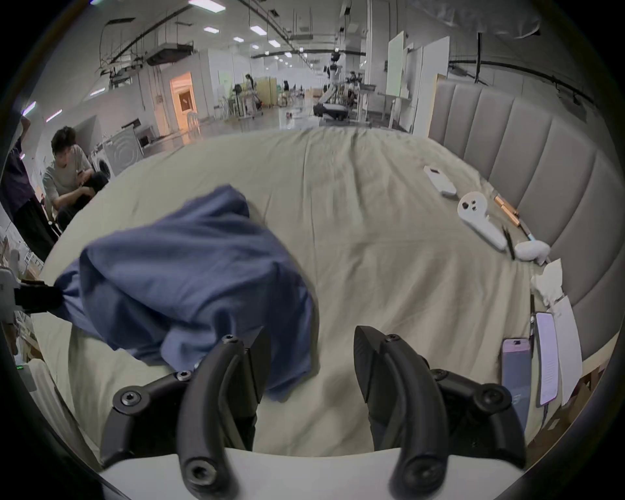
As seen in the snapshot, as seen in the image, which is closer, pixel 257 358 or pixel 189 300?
pixel 257 358

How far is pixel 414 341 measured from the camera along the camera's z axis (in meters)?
0.152

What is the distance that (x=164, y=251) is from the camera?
0.531ft

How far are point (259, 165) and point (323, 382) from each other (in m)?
0.461

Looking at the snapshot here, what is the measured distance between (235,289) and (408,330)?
0.173m

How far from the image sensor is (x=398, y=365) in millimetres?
63

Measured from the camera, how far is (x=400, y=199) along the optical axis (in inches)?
12.39

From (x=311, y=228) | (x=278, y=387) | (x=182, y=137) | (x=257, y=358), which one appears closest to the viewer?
(x=257, y=358)

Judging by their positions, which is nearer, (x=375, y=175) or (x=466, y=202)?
(x=466, y=202)

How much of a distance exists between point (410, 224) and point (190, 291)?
306mm

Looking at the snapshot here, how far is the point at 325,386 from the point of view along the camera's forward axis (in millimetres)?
131

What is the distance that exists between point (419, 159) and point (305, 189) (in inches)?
15.89

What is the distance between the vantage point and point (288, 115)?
3728mm

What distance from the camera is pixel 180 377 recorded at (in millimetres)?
54

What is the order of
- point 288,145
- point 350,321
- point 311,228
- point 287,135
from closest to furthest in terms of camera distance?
point 350,321 < point 311,228 < point 288,145 < point 287,135

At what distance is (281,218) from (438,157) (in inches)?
24.42

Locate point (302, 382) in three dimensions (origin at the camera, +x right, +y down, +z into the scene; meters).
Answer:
(-0.009, 0.115, 0.134)

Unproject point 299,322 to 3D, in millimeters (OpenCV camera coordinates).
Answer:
(-12, 69, 168)

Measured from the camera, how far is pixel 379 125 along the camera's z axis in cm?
306.3

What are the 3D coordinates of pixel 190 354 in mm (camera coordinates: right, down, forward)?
(-112, 96, 129)

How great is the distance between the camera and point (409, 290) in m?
0.192

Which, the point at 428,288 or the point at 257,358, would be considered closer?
the point at 257,358

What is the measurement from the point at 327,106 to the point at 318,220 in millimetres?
3862
